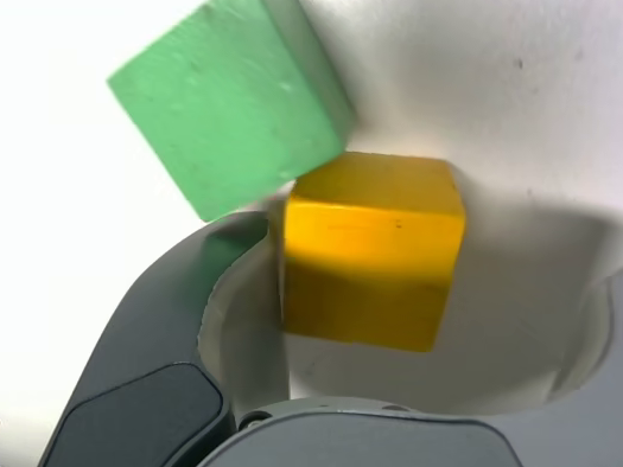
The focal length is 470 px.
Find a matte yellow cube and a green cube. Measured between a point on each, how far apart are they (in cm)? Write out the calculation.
Matte yellow cube: pixel (375, 222), depth: about 10.1 cm
Green cube: pixel (235, 97), depth: about 9.7 cm
Gap in the image plane: about 4.0 cm
Depth gap = 10.1 - 9.7 = 0.4 cm
Straight-line distance = sqrt(gap in the image plane^2 + depth gap^2) = sqrt(4.0^2 + 0.4^2) = 4.0 cm
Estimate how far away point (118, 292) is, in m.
0.185
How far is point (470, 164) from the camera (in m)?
0.132
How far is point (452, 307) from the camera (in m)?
0.157
